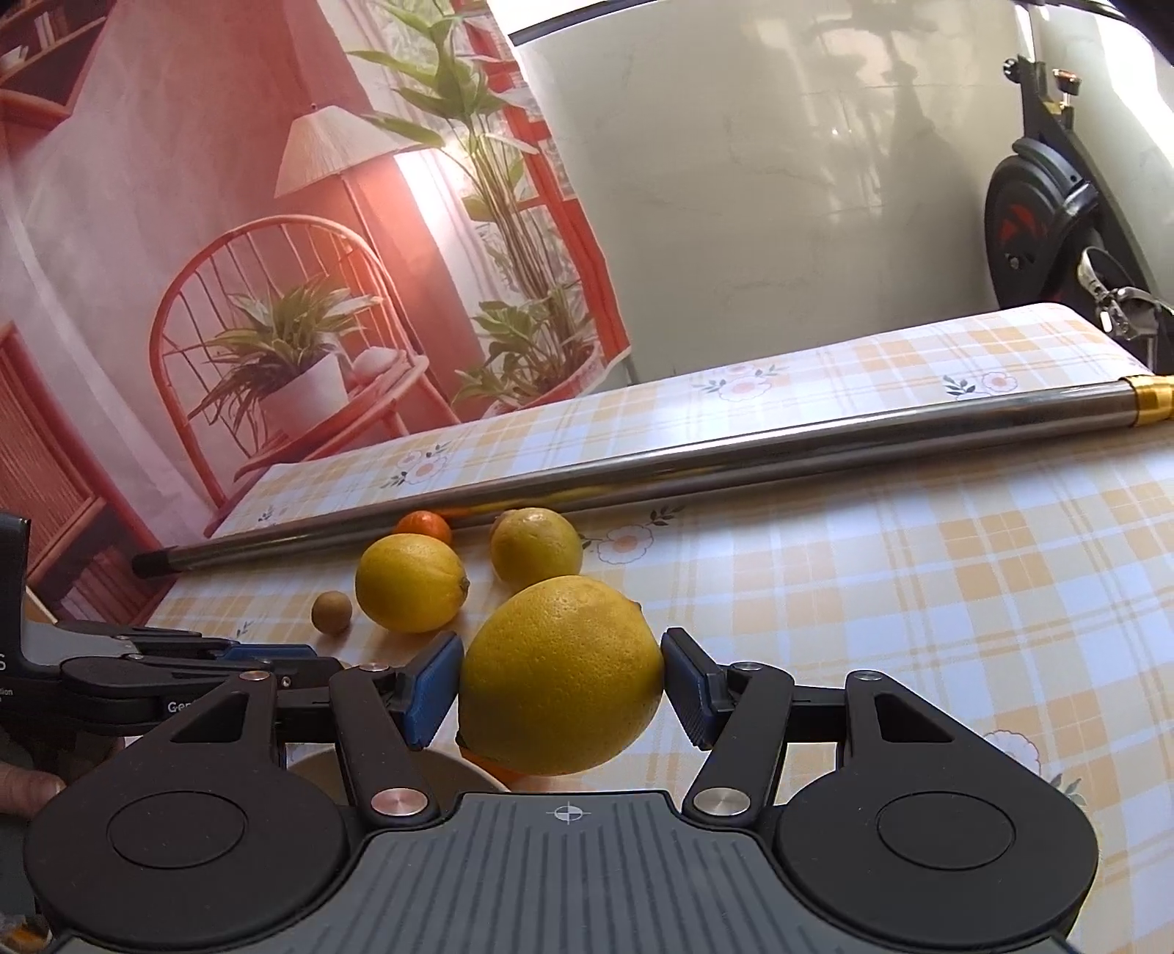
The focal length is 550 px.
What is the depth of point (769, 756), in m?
0.07
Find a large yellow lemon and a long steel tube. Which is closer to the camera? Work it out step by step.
Large yellow lemon: at (560, 677), depth ≈ 11.3 cm
Long steel tube: at (968, 425), depth ≈ 22.6 cm
Comparison: 11.3 < 22.6
Answer: large yellow lemon
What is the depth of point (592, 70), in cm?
93.5
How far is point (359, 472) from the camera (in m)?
0.51
